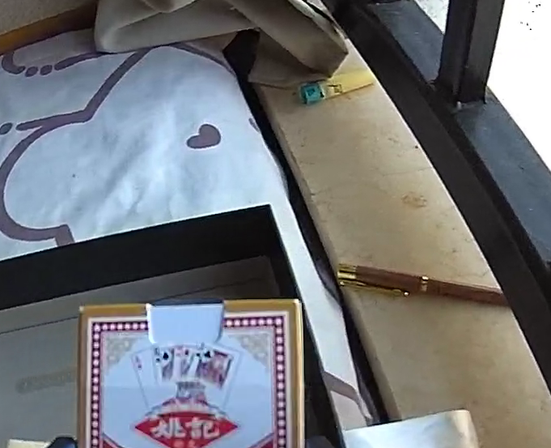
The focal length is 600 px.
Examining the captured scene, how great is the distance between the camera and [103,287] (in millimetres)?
335

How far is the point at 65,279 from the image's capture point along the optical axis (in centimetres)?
32.0

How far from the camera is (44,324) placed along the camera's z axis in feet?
1.124

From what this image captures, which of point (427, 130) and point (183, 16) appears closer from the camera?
point (427, 130)

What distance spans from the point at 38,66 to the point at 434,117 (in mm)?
354

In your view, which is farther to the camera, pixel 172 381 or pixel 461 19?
pixel 461 19

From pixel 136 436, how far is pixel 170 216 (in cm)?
27.3

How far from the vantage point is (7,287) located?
0.311 metres

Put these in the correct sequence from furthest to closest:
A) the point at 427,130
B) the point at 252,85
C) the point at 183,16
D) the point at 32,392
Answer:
the point at 252,85
the point at 183,16
the point at 427,130
the point at 32,392

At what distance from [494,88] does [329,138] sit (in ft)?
0.560

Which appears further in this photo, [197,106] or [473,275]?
[197,106]

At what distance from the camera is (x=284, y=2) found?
0.487 metres

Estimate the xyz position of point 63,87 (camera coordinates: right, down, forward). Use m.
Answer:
(-0.179, -0.121, 0.490)

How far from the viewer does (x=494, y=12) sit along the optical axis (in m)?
0.312

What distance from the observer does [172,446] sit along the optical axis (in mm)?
126

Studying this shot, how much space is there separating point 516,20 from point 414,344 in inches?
8.55

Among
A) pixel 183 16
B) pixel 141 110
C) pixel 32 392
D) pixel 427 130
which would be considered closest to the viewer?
pixel 32 392

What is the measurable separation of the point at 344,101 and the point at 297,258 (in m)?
0.192

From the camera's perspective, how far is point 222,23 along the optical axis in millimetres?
511

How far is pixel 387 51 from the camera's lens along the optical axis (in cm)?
42.1

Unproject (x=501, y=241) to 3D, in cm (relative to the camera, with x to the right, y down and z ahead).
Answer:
(12.9, 0.7, 32.8)

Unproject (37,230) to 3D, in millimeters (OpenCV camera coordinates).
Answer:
(-162, 2, 391)

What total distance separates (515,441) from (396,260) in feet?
0.506
